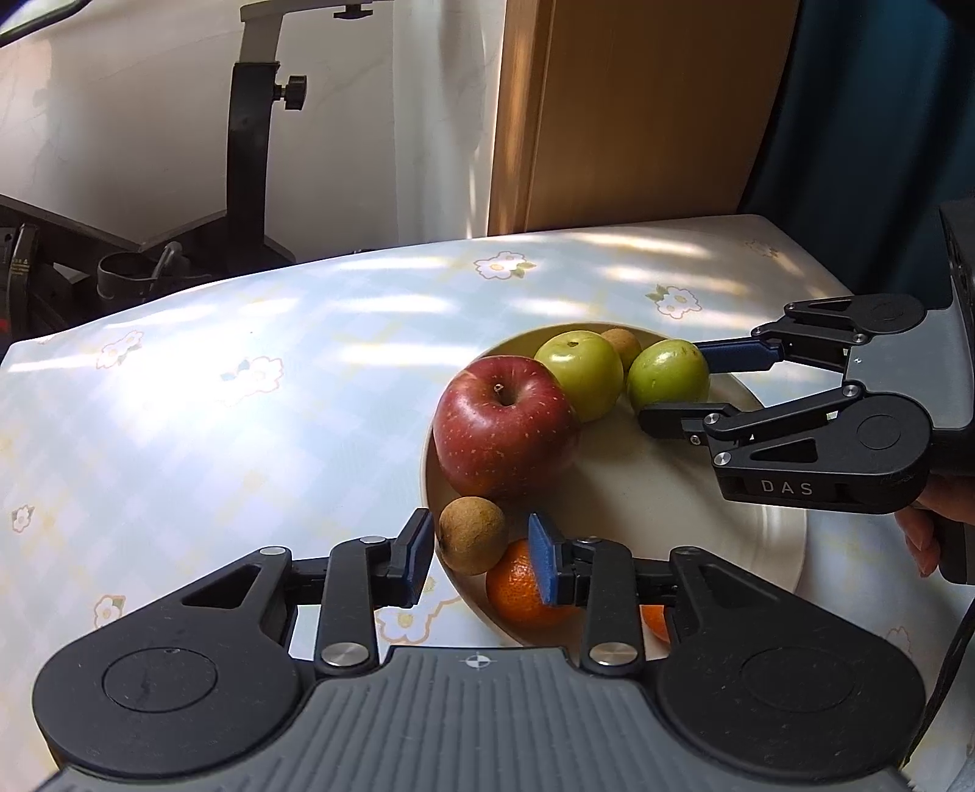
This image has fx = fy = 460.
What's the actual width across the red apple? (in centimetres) 5.6 cm
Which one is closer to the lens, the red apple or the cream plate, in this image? the red apple
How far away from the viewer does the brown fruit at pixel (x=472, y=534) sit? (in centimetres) 14.8 cm
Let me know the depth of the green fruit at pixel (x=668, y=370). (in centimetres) 21.3 cm
